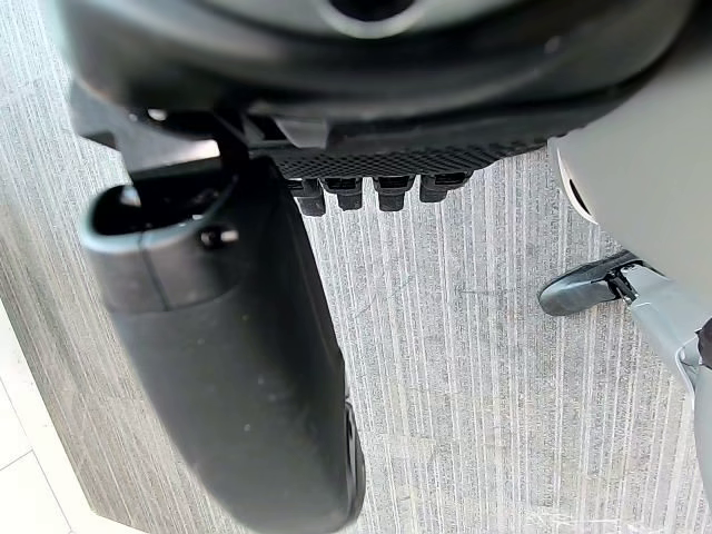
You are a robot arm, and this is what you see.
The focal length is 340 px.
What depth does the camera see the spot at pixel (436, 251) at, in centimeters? roughly 68.5 centimeters
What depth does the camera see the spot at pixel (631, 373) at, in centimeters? roughly 62.9 centimeters
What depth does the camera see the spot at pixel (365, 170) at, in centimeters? roughly 9.5 centimeters
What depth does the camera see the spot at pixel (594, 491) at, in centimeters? roughly 71.0 centimeters
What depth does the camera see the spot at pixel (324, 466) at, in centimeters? roughly 6.7 centimeters
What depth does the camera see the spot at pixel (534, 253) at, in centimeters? roughly 62.6 centimeters
